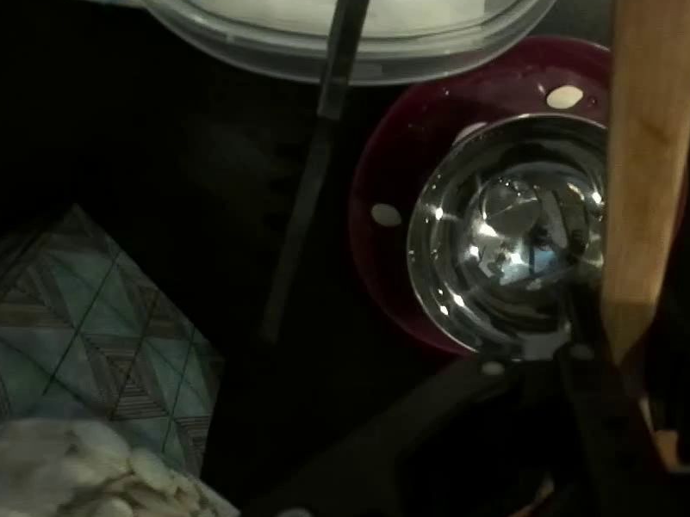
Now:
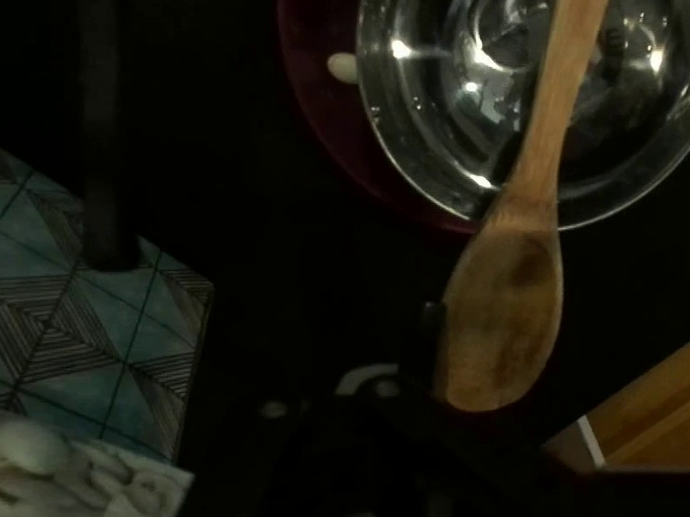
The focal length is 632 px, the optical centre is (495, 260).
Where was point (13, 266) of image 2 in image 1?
[108, 326]
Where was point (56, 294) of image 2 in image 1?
[133, 353]
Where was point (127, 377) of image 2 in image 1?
[172, 428]
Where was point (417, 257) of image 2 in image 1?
[397, 362]
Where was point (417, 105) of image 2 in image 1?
[435, 255]
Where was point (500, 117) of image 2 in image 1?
[491, 273]
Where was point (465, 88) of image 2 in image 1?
[471, 251]
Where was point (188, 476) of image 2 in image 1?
[235, 510]
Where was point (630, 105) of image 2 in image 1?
[588, 279]
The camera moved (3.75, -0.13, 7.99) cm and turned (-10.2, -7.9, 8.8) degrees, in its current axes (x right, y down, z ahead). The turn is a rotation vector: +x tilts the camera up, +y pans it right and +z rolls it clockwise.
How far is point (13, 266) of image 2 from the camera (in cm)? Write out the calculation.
Same point in image 1: (108, 326)
Lens distortion: small
Corrected for the turn = (108, 326) rotated by (10.2, 7.9, -8.8) degrees = (227, 260)
Disparity in x = 227 - 13 = 214 px
Pixels from centre = 227 - 495 = -268 px
Depth = (focal length × move right - pixels from centre × move ahead) / disparity = (632 × 3.75 - (-268) × 7.99) / 214 = (2370 - (-2141.32)) / 214 = 4511.32 / 214 = 21.1 cm
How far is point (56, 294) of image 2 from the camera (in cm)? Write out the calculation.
Same point in image 1: (133, 353)
Lens distortion: small
Corrected for the turn = (133, 353) rotated by (10.2, 7.9, -8.8) degrees = (254, 281)
Disparity in x = 254 - 56 = 198 px
Pixels from centre = 254 - 495 = -241 px
Depth = (focal length × move right - pixels from centre × move ahead) / disparity = (632 × 3.75 - (-241) × 7.99) / 198 = (2370 - (-1925.59)) / 198 = 4295.59 / 198 = 21.7 cm
